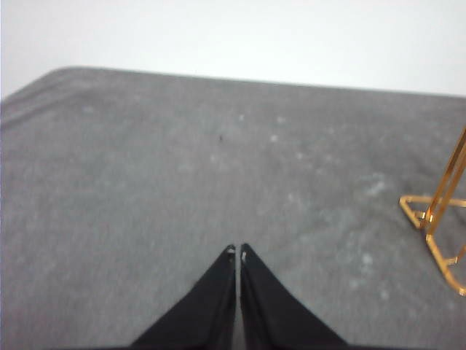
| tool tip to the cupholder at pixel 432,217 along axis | 181 millimeters |
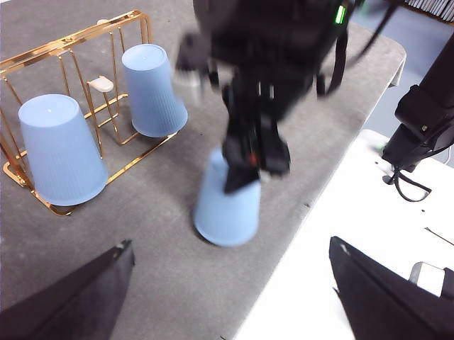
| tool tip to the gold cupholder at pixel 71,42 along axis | 286 millimeters |
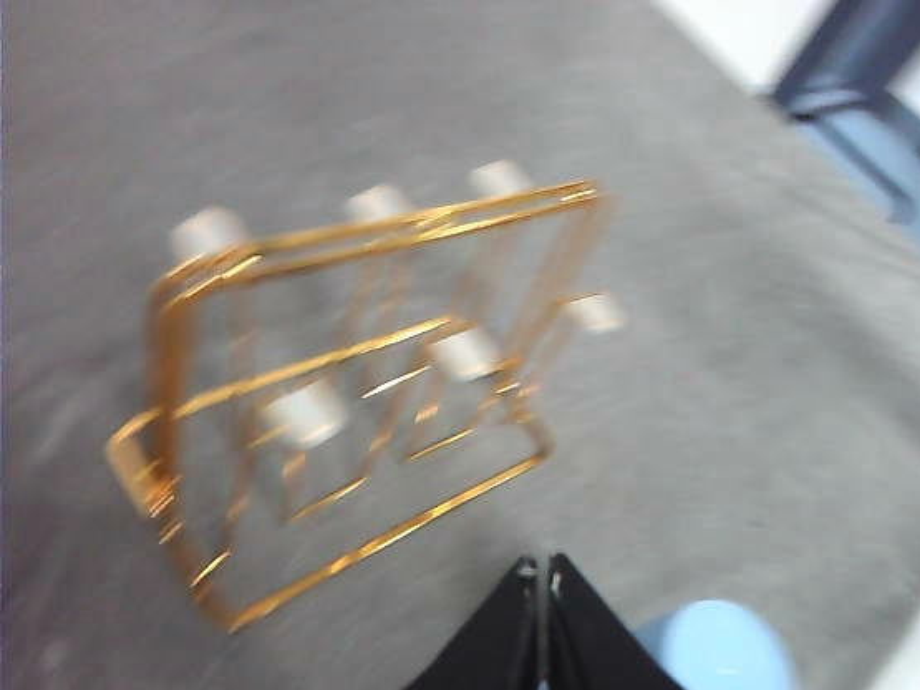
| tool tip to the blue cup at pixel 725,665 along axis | 139 millimeters |
